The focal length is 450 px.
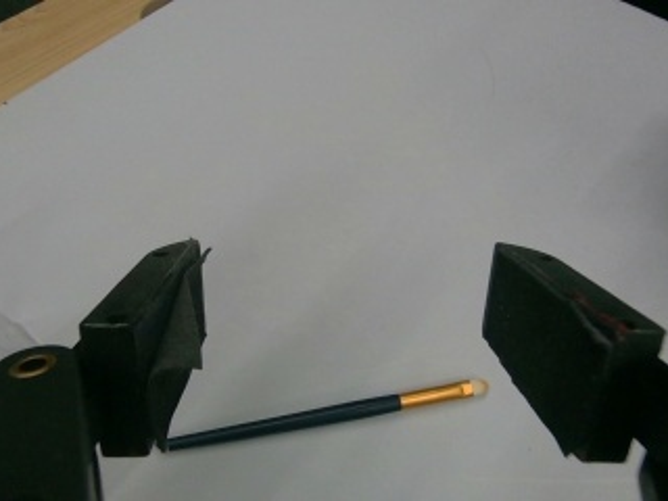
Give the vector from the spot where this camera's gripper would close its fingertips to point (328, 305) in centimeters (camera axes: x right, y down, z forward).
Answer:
(-0.4, 2.1, 11.7)

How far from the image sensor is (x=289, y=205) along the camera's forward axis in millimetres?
256

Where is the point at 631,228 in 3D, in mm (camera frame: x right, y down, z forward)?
(173, -13, 275)

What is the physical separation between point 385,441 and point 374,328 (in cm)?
5.2

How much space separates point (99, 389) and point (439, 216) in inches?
8.76

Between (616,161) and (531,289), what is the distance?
0.863 feet

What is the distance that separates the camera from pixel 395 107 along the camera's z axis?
0.986ft

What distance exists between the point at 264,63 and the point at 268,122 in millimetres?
53

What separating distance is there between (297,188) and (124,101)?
5.04 inches

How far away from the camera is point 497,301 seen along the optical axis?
0.319 feet

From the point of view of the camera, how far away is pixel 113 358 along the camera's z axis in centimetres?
6.7

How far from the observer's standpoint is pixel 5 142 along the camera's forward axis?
0.834ft

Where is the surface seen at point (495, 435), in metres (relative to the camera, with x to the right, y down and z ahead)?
(0.073, 0.084, 0.212)

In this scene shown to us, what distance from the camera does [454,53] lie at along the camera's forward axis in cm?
33.2

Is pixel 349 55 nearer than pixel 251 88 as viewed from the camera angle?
No

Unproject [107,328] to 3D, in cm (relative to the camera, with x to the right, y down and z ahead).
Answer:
(-3.4, 1.2, 6.5)

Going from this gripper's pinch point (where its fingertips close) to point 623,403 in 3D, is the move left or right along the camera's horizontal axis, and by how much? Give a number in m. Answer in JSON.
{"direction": "right", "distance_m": 0.042}

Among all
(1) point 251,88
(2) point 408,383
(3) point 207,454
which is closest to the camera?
(3) point 207,454

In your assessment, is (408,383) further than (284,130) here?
No

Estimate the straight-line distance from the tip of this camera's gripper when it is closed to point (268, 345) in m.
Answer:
0.12

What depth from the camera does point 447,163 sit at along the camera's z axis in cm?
28.3

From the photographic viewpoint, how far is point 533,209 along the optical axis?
274 millimetres

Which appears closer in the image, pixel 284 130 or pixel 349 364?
pixel 349 364

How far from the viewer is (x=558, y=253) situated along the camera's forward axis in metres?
0.26

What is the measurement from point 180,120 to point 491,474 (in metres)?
0.26

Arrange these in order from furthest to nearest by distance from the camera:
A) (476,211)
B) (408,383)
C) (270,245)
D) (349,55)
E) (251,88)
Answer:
(349,55) → (251,88) → (476,211) → (270,245) → (408,383)

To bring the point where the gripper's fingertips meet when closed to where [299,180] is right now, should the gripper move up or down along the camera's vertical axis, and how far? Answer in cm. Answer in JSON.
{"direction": "up", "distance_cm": 4.9}
